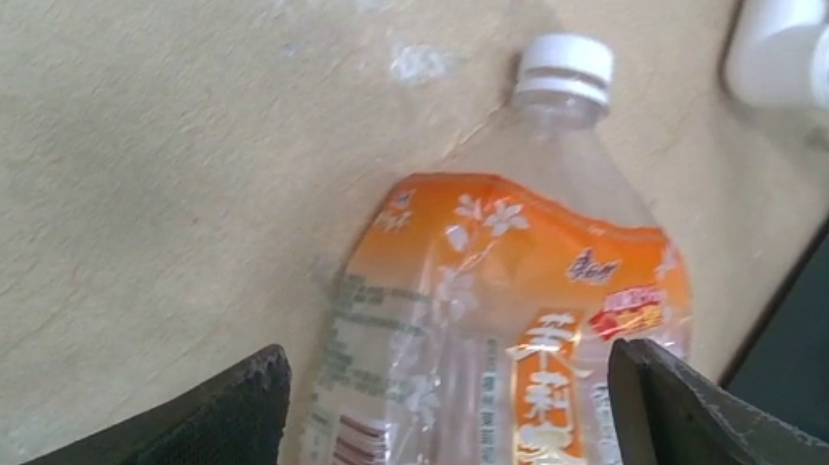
1. please estimate depth for the bottle at column 498, row 379
Spell it out.
eighteen centimetres
